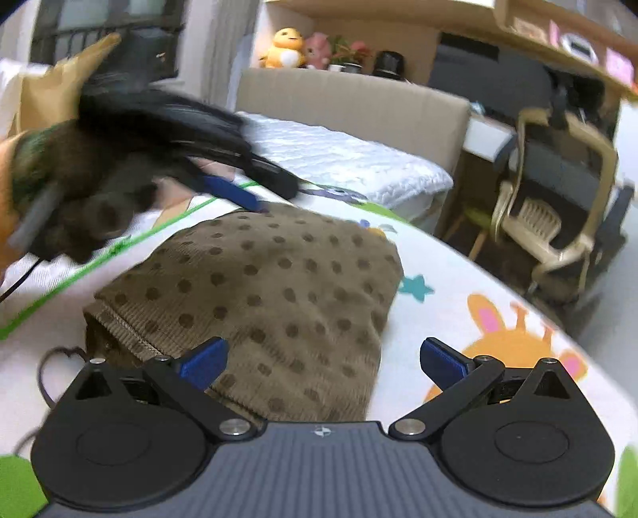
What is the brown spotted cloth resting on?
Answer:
It is resting on a white table surface decorated with colorful cartoon prints.
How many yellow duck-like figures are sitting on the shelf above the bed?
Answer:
One
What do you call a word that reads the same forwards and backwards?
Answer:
A word that reads the same in both directions is called a palindrome.
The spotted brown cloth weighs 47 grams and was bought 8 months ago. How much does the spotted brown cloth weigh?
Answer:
47 grams
Relative to the camera, is the plush toy at (284, 47) farther off than the folded garment at (271, 294)? Write 1 for yes and 0 for no.
Answer:
1
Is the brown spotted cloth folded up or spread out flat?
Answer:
Folded up
